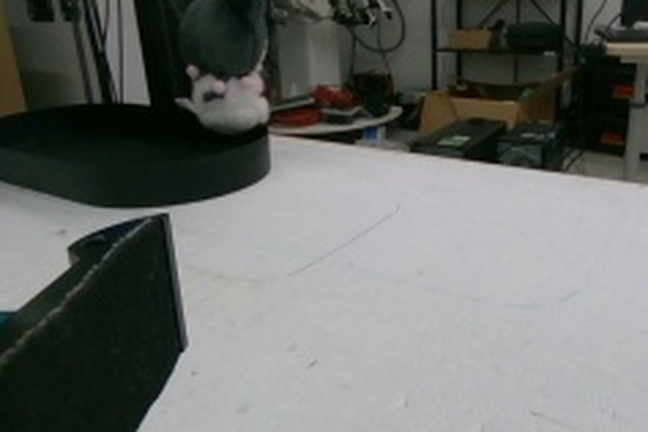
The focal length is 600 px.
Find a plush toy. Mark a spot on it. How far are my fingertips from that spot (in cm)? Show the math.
Where the fingertips would meet: at (446, 247), depth ≈ 11.2 cm
Plush toy: at (222, 39), depth ≈ 44.6 cm
Forward = object depth − fingertip depth = 44.6 − 11.2 = 33.4 cm
Right of the fingertips ≈ -14.1 cm
Down from the fingertips ≈ -13.6 cm
Total distance = √(forward² + right² + down²) = √(33.4² + (-14.1)² + (-13.6)²) = 38.7 cm
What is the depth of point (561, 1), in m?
2.823
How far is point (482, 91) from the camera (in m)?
2.847
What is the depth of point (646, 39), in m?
1.423
